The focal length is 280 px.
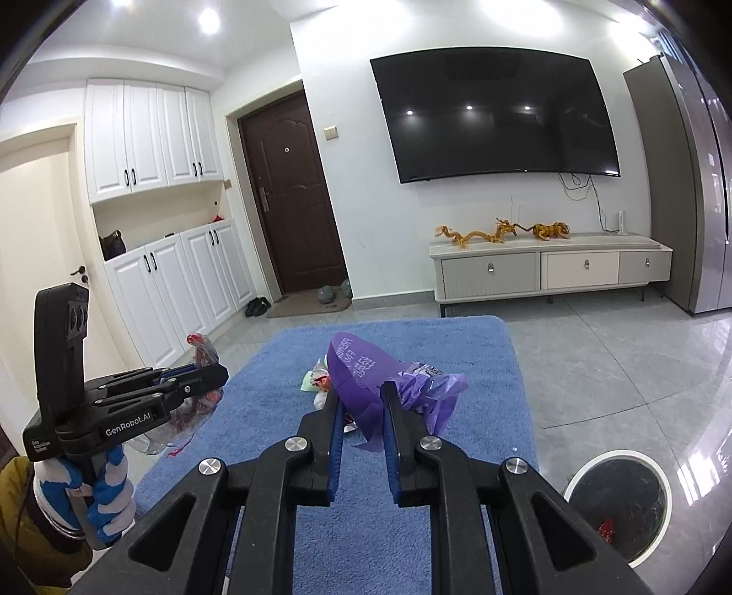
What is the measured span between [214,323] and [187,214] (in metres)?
0.985

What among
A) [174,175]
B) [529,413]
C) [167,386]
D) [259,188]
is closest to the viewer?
[167,386]

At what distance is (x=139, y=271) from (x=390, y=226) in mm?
1680

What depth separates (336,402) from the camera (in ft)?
0.338

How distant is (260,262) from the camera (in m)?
2.516

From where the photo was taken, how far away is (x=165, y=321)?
5.290 ft

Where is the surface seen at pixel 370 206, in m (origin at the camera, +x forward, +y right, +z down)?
(1.692, 0.056, -0.713)

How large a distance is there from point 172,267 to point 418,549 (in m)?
2.135

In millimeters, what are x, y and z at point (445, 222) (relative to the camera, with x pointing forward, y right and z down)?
(1614, 520, -593)

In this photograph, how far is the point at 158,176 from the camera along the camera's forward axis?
58.03 inches

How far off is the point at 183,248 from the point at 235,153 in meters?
1.087

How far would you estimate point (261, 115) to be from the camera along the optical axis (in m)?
2.046

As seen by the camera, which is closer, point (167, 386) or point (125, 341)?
point (167, 386)

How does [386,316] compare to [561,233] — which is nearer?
[561,233]

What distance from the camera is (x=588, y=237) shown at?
50.56 inches

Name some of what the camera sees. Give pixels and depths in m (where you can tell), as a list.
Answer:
- purple plastic bag (366,371): 0.120 m
- round white-rimmed bin (617,503)

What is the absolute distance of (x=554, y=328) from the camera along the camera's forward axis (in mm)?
1238

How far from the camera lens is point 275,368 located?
591 mm
